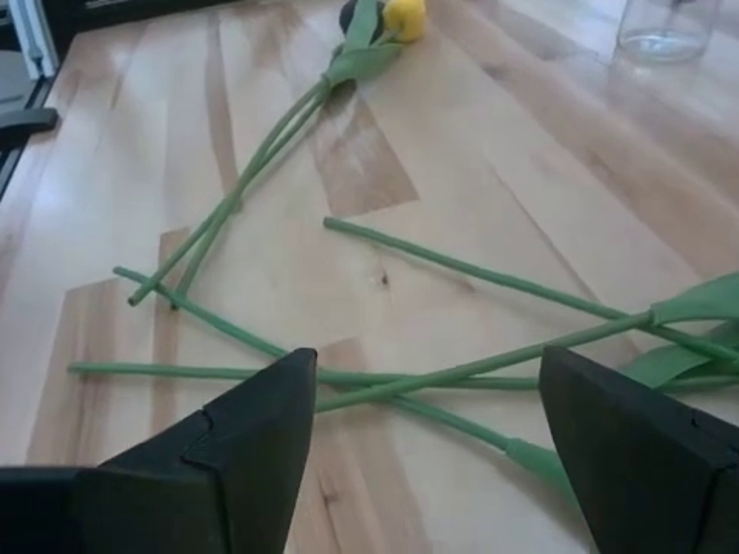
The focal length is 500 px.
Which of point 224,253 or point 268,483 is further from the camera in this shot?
point 224,253

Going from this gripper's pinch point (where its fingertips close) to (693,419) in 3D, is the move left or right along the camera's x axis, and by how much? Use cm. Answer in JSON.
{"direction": "right", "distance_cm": 3.3}

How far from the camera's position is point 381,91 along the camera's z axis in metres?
0.34

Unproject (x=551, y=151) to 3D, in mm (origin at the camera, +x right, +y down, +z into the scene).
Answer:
(101, -69, 272)

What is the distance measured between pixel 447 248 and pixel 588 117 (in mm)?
140

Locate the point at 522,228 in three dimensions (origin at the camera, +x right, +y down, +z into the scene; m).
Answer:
(0.072, -0.023, 0.231)

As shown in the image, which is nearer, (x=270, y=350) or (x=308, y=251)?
(x=270, y=350)

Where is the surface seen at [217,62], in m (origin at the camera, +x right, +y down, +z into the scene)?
(-0.126, -0.178, 0.416)

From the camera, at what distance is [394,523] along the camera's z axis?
0.15 m

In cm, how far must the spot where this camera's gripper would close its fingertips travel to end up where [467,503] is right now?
6.6

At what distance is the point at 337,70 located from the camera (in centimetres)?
35.3

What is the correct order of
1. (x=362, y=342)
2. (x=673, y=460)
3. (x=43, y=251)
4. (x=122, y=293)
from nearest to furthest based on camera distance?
(x=673, y=460)
(x=362, y=342)
(x=122, y=293)
(x=43, y=251)

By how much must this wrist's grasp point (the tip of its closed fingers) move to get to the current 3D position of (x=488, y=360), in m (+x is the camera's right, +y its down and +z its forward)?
(0.030, 0.012, 0.072)

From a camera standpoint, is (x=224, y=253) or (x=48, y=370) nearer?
(x=48, y=370)

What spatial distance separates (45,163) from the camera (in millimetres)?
328

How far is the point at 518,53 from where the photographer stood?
36.5cm

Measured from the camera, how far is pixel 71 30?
1.655ft

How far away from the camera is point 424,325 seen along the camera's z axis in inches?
7.82

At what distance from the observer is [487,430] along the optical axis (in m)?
0.16

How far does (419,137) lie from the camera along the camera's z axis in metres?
0.30

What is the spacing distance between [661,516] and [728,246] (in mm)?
188

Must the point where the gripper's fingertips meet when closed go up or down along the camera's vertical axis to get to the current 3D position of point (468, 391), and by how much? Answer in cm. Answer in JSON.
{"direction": "down", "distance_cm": 2.2}

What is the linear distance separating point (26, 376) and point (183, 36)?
38.2 centimetres

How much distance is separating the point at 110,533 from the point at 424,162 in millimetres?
259

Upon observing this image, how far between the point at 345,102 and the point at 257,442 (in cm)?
30.4

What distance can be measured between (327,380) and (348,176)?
0.13 metres

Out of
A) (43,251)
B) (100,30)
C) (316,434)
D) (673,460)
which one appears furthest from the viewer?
(100,30)
